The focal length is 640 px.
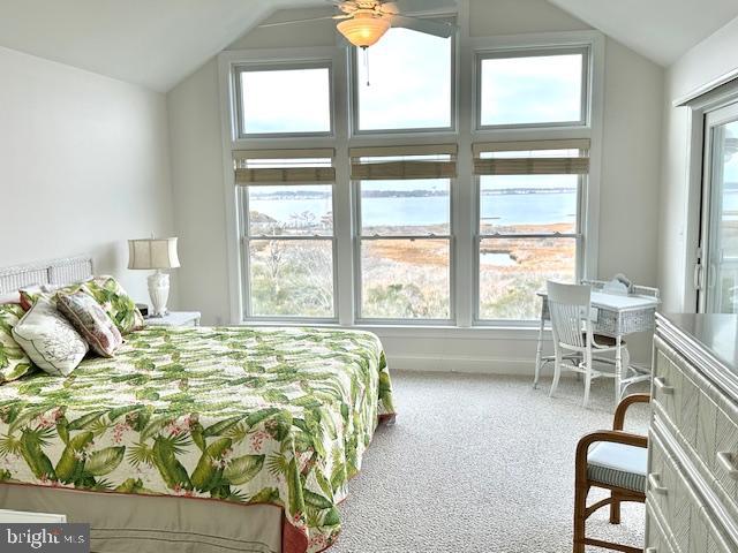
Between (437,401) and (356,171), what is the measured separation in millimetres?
2064

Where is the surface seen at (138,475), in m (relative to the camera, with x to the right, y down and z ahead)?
(-0.92, 0.79, 2.56)

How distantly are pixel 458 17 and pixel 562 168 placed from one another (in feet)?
4.83

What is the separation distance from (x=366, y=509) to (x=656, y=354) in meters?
1.66

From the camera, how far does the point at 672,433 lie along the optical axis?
73.8 inches

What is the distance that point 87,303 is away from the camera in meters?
3.59

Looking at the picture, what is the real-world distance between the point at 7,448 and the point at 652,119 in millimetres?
4774

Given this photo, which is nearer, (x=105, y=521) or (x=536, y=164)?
(x=105, y=521)

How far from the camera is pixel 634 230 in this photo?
5.12m

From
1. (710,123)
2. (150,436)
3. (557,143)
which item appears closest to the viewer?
(150,436)

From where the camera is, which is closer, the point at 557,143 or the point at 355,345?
the point at 355,345

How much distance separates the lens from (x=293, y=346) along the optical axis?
3.76m

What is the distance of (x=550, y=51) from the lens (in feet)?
16.9

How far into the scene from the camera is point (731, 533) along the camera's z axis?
1.42 meters

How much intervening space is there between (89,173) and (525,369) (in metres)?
3.71

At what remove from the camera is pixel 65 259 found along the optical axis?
4.27 m

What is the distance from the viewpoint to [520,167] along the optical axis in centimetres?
521

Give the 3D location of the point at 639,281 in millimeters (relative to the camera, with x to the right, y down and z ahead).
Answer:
(2178, 42, 5172)

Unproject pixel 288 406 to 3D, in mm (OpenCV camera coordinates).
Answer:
(-341, 551, 2729)

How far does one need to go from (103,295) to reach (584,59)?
3.99 metres

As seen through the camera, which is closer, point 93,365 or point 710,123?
point 93,365

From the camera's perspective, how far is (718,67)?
3684 millimetres

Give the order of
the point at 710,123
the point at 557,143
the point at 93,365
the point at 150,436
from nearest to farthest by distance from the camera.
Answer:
1. the point at 150,436
2. the point at 93,365
3. the point at 710,123
4. the point at 557,143
